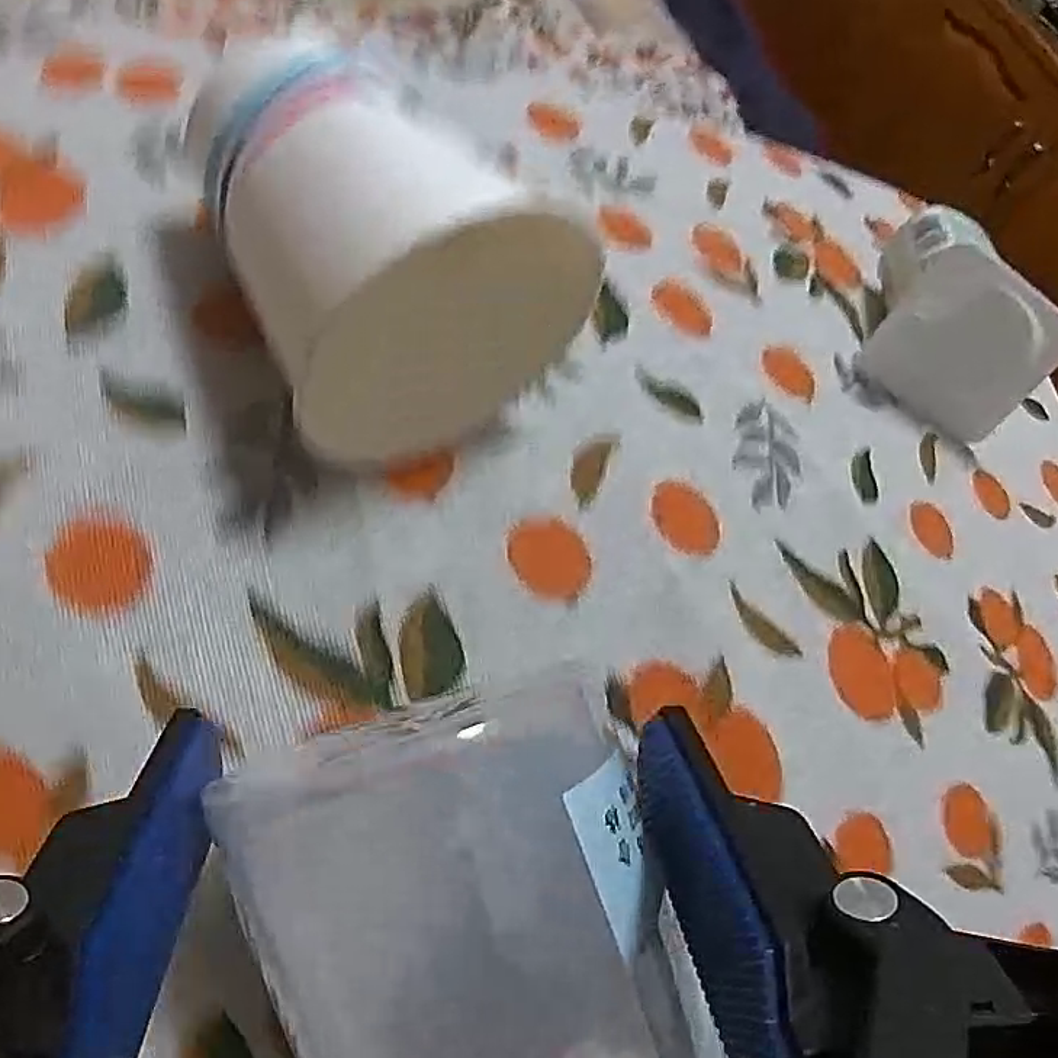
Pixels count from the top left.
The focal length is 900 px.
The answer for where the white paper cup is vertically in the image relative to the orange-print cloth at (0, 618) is up.
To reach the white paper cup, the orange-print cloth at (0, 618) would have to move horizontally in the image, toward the right.
